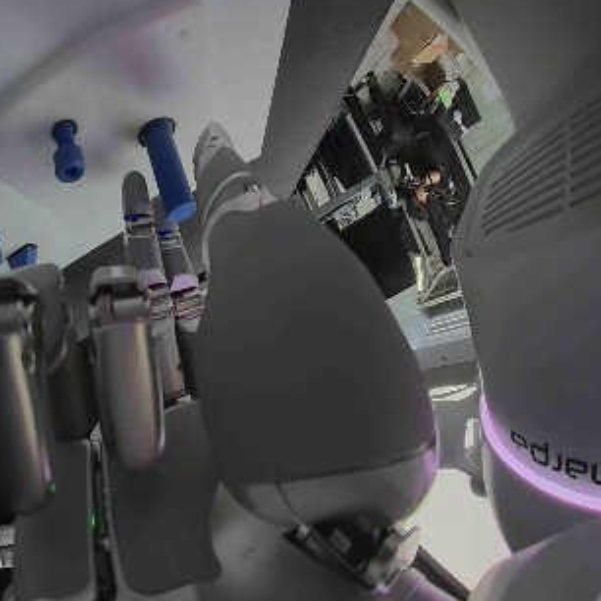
<question>Checking: how far is the spot at [411, 46] from my camera right now?
[A] 1.4 meters
[B] 0.7 meters</question>
<answer>[A]</answer>
<question>Checking: how far is the spot at [346, 156] from my camera right now?
[A] 0.9 meters
[B] 0.4 meters
[C] 0.6 meters
[D] 1.4 meters</question>
<answer>[D]</answer>
<question>Checking: how far is the spot at [437, 148] from my camera right now?
[A] 4.8 meters
[B] 2.4 meters</question>
<answer>[B]</answer>
<question>Checking: how far is the spot at [421, 332] from my camera right now?
[A] 26.7 meters
[B] 3.8 meters
[C] 13.9 meters
[D] 7.3 meters</question>
<answer>[B]</answer>
<question>The spot at [105, 215] closer than the spot at [71, 118]?
[A] Yes
[B] No</question>
<answer>[B]</answer>
